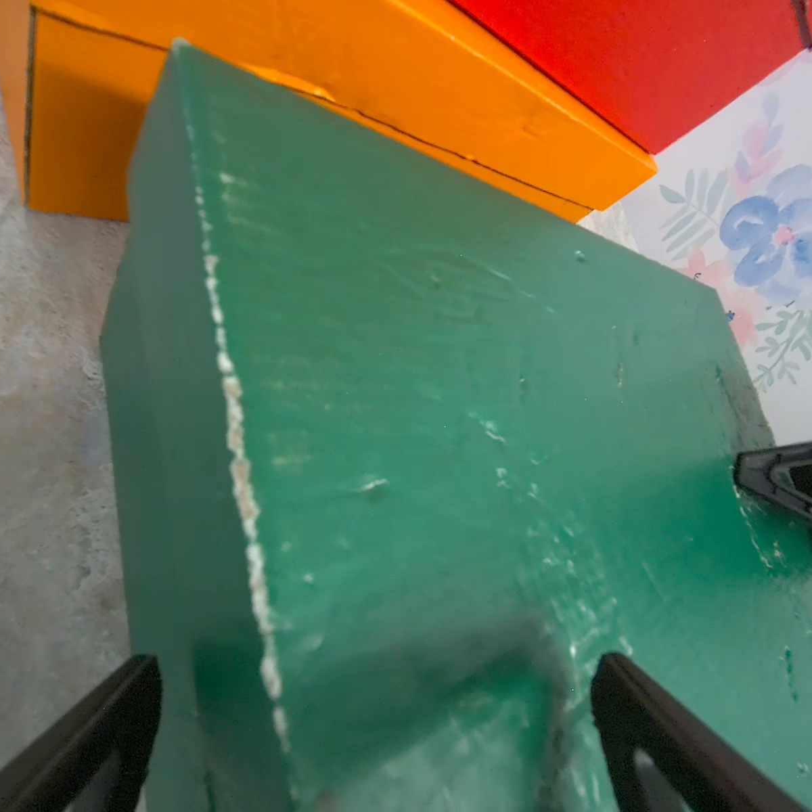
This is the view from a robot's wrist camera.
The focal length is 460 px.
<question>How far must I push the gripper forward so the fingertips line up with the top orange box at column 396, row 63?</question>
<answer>131 millimeters</answer>
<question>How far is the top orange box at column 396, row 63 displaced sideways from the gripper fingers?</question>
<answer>right 5 millimeters</answer>
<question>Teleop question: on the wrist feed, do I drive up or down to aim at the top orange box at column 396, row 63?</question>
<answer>up</answer>
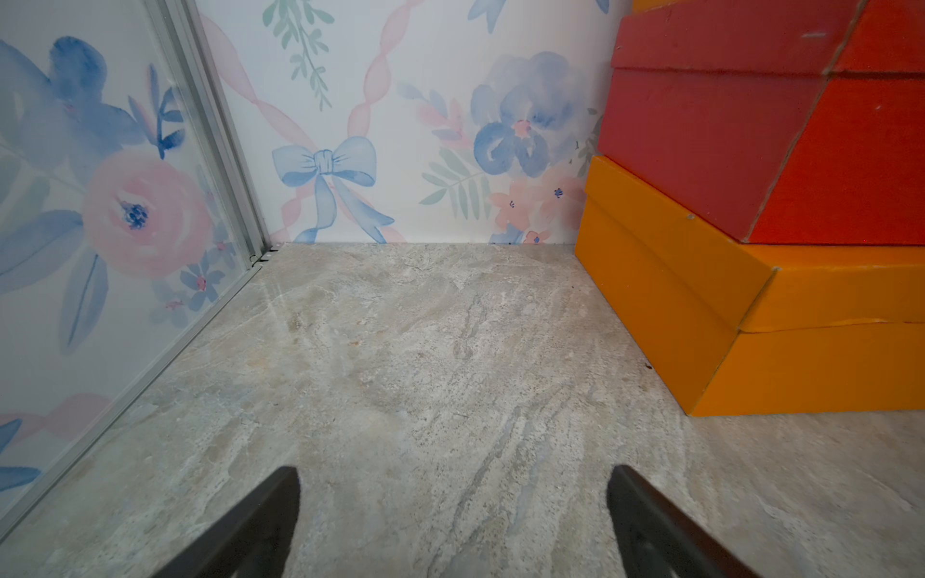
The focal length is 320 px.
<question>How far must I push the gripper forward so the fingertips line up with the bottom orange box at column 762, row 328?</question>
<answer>97 millimeters</answer>
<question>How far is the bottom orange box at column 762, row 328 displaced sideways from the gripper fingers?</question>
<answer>right 178 millimeters</answer>
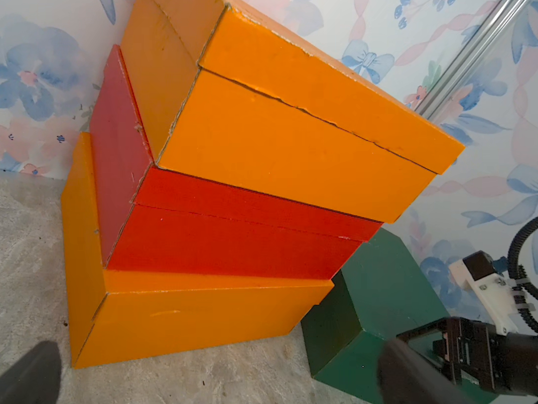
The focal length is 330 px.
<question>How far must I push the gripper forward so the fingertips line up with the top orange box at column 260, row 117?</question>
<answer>178 millimeters</answer>
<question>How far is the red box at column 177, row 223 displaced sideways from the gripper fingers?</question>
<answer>left 40 millimeters</answer>
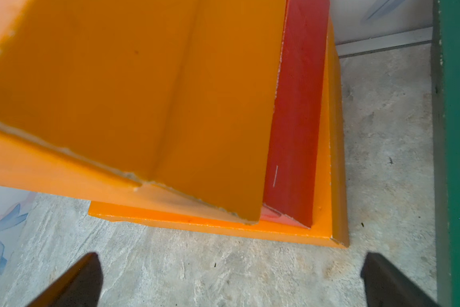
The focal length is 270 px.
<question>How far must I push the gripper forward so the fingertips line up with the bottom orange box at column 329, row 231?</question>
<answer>100 millimeters</answer>
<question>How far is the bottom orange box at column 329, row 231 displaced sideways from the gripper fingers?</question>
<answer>right 75 millimeters</answer>
